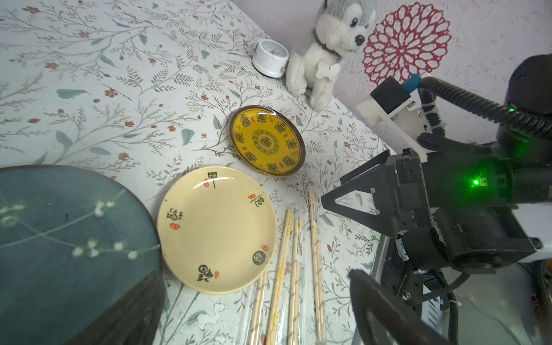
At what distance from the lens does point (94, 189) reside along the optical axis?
20.0 centimetres

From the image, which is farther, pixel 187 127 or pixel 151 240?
pixel 187 127

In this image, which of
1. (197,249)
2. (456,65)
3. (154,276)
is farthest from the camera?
(456,65)

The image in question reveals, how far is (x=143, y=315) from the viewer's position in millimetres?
78

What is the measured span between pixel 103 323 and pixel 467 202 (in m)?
0.26

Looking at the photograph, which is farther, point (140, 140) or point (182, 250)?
point (140, 140)

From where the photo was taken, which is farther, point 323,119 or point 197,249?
point 323,119

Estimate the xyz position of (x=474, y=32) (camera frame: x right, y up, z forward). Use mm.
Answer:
(429, 262, 391)

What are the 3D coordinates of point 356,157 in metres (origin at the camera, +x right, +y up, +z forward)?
(0.220, 0.028, 0.453)

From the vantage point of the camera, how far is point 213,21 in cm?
51.3

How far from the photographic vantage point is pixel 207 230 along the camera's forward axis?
241 millimetres

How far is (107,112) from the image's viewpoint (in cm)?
27.4

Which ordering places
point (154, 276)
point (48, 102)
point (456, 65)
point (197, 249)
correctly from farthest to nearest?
point (456, 65), point (48, 102), point (197, 249), point (154, 276)

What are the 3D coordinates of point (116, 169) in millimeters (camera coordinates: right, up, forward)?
(-182, 2, 242)

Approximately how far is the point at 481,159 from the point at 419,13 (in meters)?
0.43

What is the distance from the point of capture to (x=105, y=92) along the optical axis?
0.948 feet

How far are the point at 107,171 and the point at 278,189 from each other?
23.3 centimetres

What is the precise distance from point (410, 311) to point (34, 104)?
1.318ft

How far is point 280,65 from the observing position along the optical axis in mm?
464

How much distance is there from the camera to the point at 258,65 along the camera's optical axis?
46.6 cm

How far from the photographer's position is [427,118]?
0.646 ft

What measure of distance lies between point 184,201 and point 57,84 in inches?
9.42

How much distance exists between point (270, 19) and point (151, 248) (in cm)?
68.1
